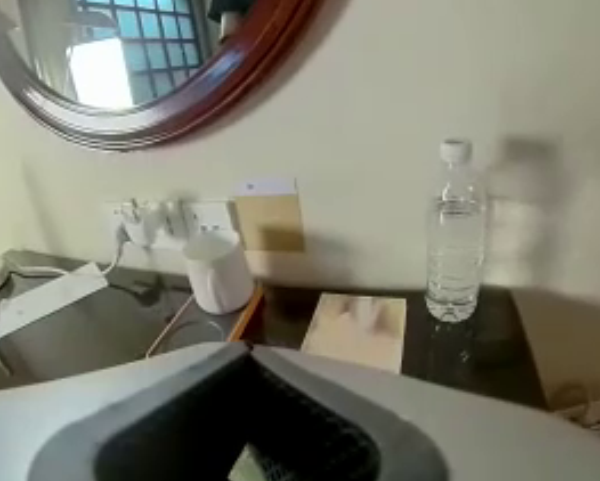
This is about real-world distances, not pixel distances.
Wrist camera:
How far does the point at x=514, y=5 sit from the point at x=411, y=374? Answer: Roughly 0.409 metres
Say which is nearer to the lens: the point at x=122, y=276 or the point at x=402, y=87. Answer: The point at x=402, y=87
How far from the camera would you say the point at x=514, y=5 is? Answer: Roughly 0.293 metres
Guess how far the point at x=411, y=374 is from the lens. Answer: Roughly 0.371 metres
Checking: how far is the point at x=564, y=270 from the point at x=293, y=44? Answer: Roughly 0.464 metres
